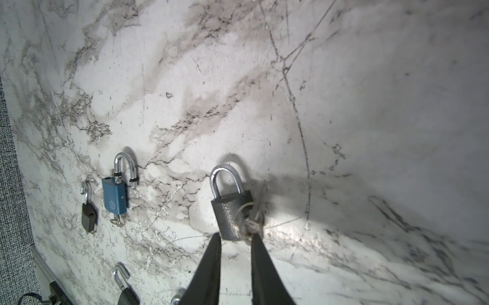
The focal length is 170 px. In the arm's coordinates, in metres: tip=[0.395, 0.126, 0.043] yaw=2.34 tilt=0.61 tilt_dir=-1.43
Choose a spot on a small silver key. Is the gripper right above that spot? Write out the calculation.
Small silver key: pixel (251, 224)
Going straight down, the gripper lands at: (249, 226)
Offset right in the picture ≈ 0.001 m
Offset up in the picture ≈ 0.001 m
Picture right, in the arm's axes = (cos(yaw), sin(yaw)) = (cos(2.34), sin(2.34)) = (-0.696, 0.718)
Picture up, in the arm's axes = (-sin(yaw), cos(yaw)) = (-0.718, -0.696)
Move = offset right · picture right + offset up · picture up = 0.001 · (-0.696, 0.718) + 0.001 · (-0.718, -0.696) = (-0.001, 0.000) m
Goal = tip + move = (0.395, 0.126) + (-0.001, 0.000) = (0.394, 0.126) m
Length of the move = √((-0.001)² + 0.000²) = 0.001 m
Lined up (within 0.02 m)? 0.001 < 0.02, so yes
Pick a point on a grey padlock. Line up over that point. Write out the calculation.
Grey padlock: pixel (231, 216)
Going straight down, the gripper lands at: (249, 226)
Offset right in the picture ≈ -0.013 m
Offset up in the picture ≈ 0.003 m
Picture right, in the arm's axes = (cos(yaw), sin(yaw)) = (cos(2.34), sin(2.34)) = (-0.696, 0.718)
Picture up, in the arm's axes = (-sin(yaw), cos(yaw)) = (-0.718, -0.696)
Move = offset right · picture right + offset up · picture up = -0.013 · (-0.696, 0.718) + 0.003 · (-0.718, -0.696) = (0.007, -0.011) m
Goal = tip + move = (0.395, 0.126) + (0.007, -0.011) = (0.402, 0.115) m
Length of the move = √(0.007² + (-0.011)²) = 0.013 m
Lined up already (within 0.02 m)? 0.013 < 0.02, so yes
